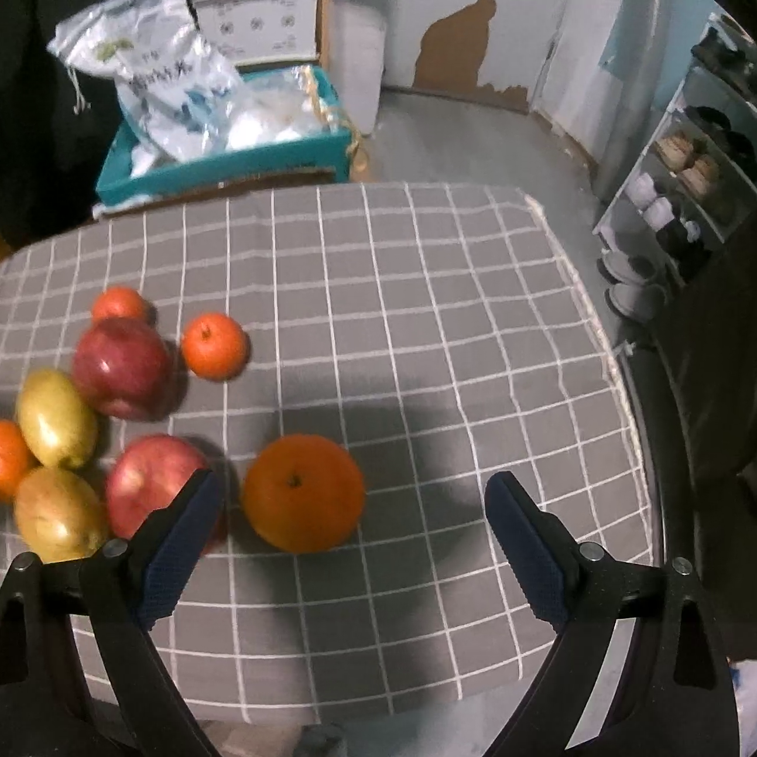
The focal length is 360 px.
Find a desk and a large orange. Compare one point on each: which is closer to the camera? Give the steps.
Desk: pixel (427, 293), depth ≈ 27.5 cm
Large orange: pixel (302, 493), depth ≈ 16.6 cm
Compare the depths: 16.6 < 27.5
Answer: large orange
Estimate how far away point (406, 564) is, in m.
0.195
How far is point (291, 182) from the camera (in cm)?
42.7
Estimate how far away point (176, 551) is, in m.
0.076
